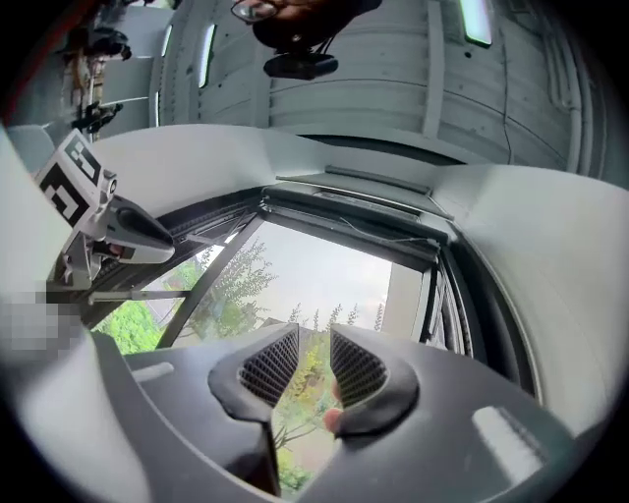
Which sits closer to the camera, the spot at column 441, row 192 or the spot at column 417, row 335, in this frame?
the spot at column 417, row 335

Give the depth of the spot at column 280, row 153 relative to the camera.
approximately 601 millimeters

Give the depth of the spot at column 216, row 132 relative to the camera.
approximately 327 millimeters

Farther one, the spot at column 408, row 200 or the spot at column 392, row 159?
the spot at column 392, row 159

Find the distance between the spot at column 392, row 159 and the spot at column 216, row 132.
approximately 983 millimeters

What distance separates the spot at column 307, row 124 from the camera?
approximately 1046 millimeters

